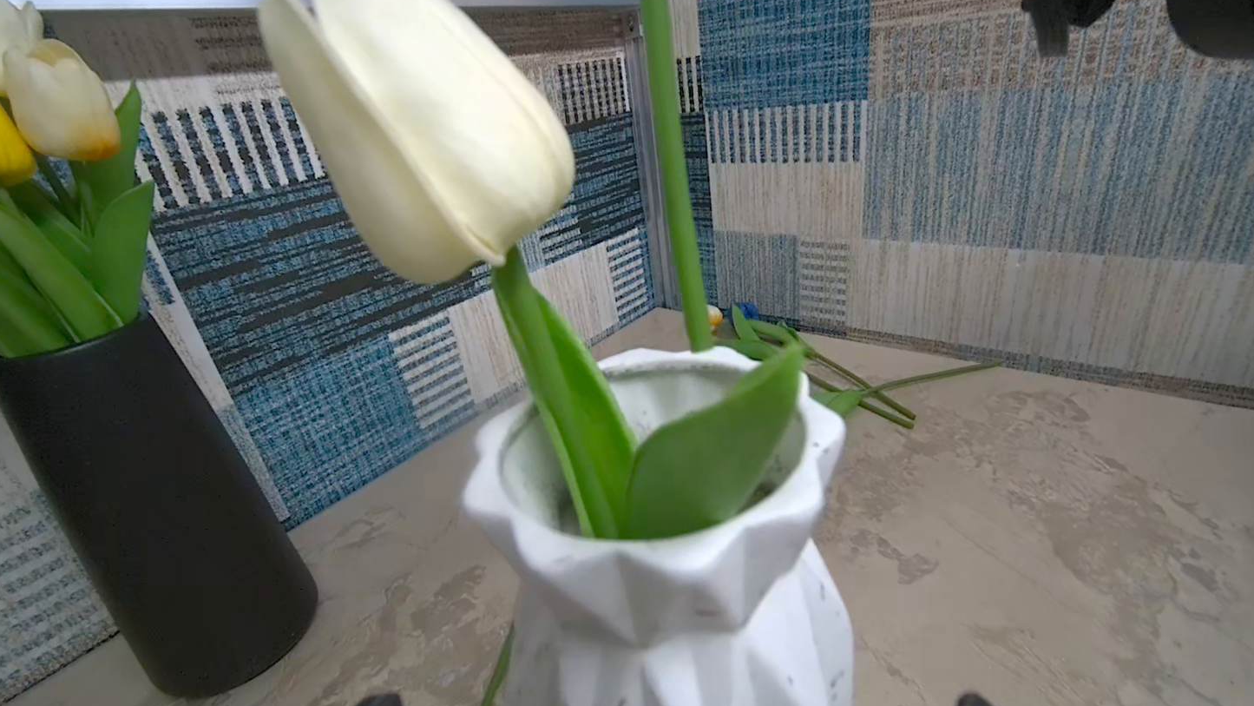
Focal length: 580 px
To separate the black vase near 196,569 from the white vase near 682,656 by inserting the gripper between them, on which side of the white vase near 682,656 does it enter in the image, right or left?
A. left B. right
A
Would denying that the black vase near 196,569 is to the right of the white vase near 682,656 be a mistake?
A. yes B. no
B
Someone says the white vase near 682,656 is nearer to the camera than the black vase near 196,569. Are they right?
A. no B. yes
B
